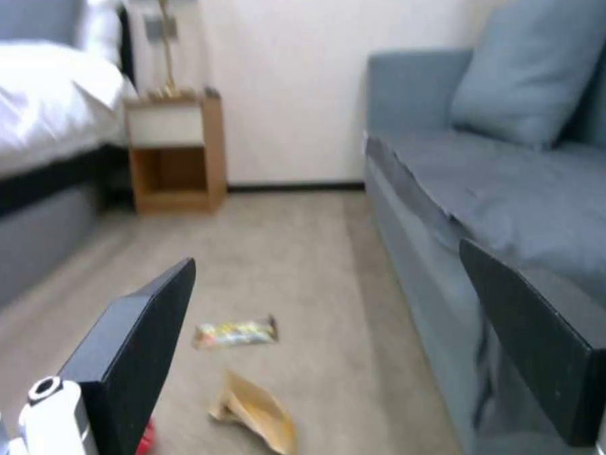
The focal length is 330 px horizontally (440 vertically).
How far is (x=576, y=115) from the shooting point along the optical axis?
3.618ft

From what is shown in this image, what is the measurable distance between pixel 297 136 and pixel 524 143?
1143 mm

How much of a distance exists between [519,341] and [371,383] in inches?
26.29

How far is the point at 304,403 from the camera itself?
68.5cm

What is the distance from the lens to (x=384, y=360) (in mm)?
781

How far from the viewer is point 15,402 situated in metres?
0.709

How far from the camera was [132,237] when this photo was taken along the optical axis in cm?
146.4

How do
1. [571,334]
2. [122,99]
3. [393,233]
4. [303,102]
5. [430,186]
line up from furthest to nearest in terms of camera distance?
[303,102] → [122,99] → [393,233] → [430,186] → [571,334]

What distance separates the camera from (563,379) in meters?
0.082

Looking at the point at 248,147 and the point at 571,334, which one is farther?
the point at 248,147

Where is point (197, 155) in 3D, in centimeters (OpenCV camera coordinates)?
(-60.5, -31.0, 190.6)

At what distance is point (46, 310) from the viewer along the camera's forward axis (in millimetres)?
1001

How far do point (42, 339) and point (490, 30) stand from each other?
1827mm

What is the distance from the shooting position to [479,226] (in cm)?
49.5

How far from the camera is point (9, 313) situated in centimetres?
99.4

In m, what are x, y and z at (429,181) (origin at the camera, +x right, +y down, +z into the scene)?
(0.279, -0.077, 0.736)

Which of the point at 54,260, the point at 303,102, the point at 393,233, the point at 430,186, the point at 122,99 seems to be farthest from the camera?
the point at 303,102

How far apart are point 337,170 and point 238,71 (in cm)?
69.6

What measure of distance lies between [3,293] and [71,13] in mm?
1045

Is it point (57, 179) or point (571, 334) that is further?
point (57, 179)

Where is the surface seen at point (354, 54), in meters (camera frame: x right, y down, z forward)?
(0.281, -0.707, 1.802)

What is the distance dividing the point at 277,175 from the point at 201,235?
63.2 cm

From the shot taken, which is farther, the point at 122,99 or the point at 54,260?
the point at 122,99
